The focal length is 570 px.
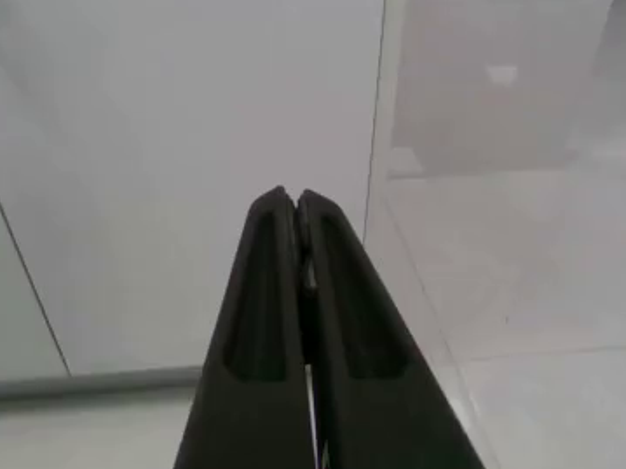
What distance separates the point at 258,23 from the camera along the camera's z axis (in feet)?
1.56

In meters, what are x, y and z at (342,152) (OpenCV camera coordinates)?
(0.028, -0.081, 0.569)

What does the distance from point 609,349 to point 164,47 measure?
2.426ft

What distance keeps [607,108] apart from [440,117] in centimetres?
42.9

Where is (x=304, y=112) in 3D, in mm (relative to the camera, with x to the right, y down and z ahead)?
(-10, -115, 536)

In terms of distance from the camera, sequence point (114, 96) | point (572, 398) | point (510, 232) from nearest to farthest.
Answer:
point (114, 96), point (572, 398), point (510, 232)

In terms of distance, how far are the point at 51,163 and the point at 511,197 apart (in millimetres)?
856

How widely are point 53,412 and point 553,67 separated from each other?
3.652 feet

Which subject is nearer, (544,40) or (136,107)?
(136,107)

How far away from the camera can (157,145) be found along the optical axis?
539mm

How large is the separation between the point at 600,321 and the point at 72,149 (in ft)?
2.58

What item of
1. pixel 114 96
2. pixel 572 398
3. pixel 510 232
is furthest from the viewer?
pixel 510 232

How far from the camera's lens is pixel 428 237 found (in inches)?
40.70

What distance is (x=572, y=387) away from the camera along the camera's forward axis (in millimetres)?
797

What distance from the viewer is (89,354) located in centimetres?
73.8

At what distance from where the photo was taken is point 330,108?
0.54 m

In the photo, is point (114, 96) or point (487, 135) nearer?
point (114, 96)

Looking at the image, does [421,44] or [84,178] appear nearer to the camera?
[84,178]

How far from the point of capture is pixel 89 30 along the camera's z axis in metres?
0.46

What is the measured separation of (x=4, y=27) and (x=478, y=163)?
1.04 m

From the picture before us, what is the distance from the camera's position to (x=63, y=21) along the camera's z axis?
0.45 metres

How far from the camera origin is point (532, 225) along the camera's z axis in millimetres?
1061

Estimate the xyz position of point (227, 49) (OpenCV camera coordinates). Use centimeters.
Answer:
(-7.5, -16.1, 48.6)
